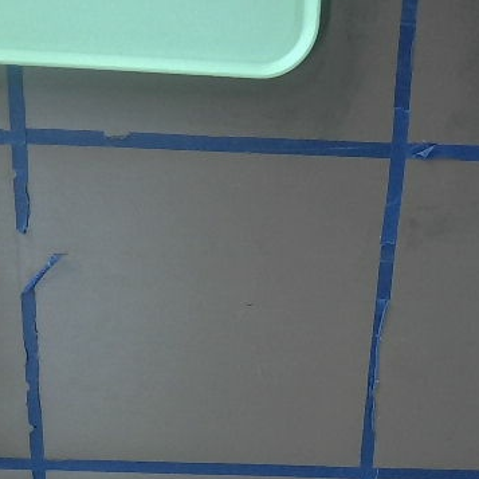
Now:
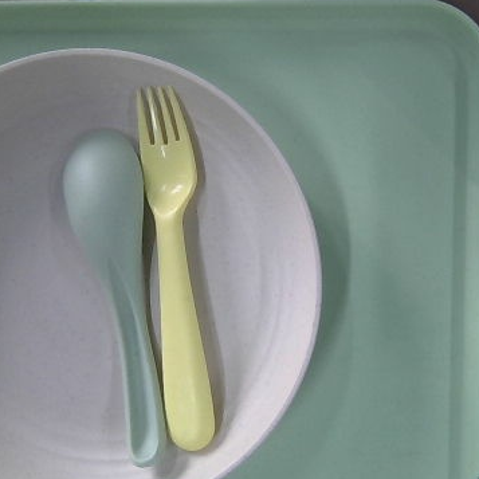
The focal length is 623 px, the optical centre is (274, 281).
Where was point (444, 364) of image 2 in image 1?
out of view
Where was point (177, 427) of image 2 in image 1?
out of view
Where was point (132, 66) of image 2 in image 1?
out of view
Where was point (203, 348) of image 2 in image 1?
out of view
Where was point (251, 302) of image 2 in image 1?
out of view
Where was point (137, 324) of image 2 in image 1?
out of view
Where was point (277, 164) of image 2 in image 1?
out of view
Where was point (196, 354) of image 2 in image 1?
out of view
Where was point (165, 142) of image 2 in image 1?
out of view
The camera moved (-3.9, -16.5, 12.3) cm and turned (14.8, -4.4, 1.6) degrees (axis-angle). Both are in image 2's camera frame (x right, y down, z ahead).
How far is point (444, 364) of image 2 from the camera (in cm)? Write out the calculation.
In image 1: out of view, so can't triangulate
Depth by eye ≈ 28.3 cm
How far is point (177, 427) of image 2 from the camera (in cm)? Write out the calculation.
In image 1: out of view, so can't triangulate
Depth by eye ≈ 27.5 cm
